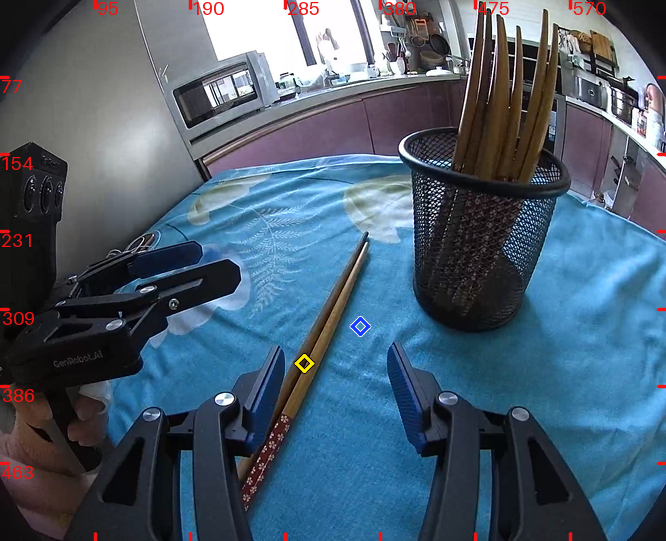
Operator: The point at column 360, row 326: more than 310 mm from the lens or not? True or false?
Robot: False
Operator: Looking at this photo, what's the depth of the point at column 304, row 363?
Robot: Somewhere near 148 mm.
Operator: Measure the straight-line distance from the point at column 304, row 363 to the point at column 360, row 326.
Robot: Around 41 mm.
